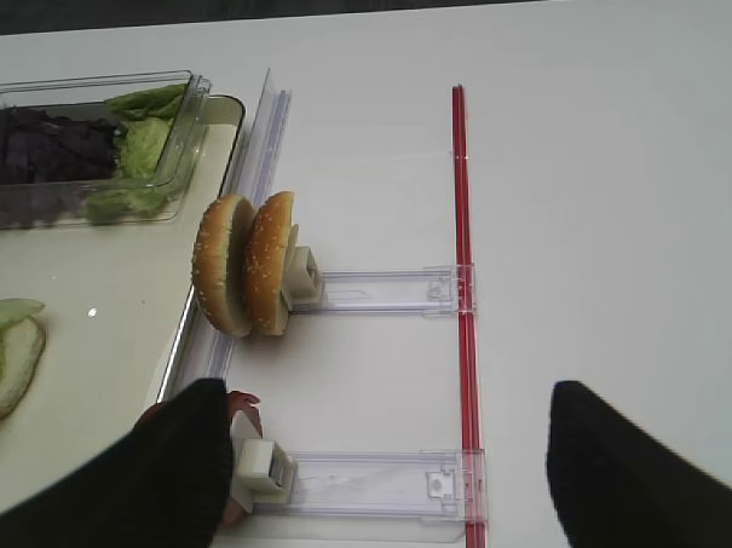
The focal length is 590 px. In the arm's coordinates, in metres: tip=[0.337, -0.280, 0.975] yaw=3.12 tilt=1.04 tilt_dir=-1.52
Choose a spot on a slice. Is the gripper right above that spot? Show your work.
Slice: at (224, 229)
Spot straight below the gripper: below the picture
Error right in the picture: about -0.110 m
Error up in the picture: about 0.173 m
Picture right, in the arm's axes = (cos(yaw), sin(yaw)) = (cos(3.12), sin(3.12)) = (-1.000, 0.022)
Picture up, in the arm's axes = (-sin(yaw), cos(yaw)) = (-0.022, -1.000)
Move = error right * picture right + error up * picture up = -0.110 * (-1.000, 0.022) + 0.173 * (-0.022, -1.000) = (0.106, -0.175) m
Target = tip + move = (0.337, -0.280) + (0.106, -0.175) = (0.443, -0.455) m
Distance to move = sqrt(0.106^2 + (-0.175)^2) = 0.205 m
Lined up (within 0.02 m)? 0.205 >= 0.02, so no
